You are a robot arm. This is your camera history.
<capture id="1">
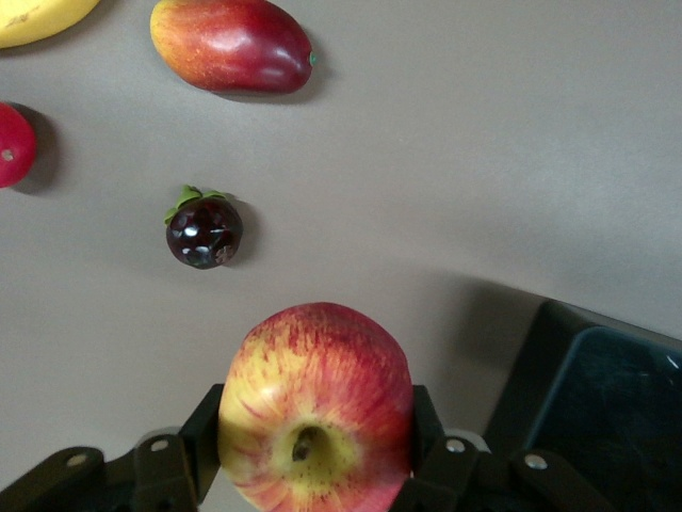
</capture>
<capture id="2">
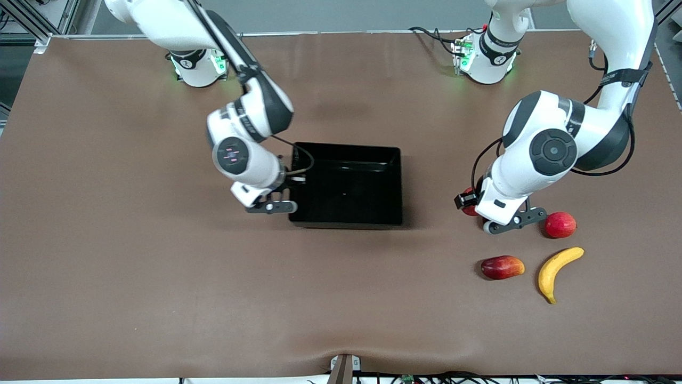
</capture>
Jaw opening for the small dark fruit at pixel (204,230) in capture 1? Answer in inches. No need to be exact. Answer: Approximately 2 inches.
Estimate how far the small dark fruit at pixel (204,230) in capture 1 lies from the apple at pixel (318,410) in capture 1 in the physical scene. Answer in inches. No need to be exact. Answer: Approximately 9 inches.
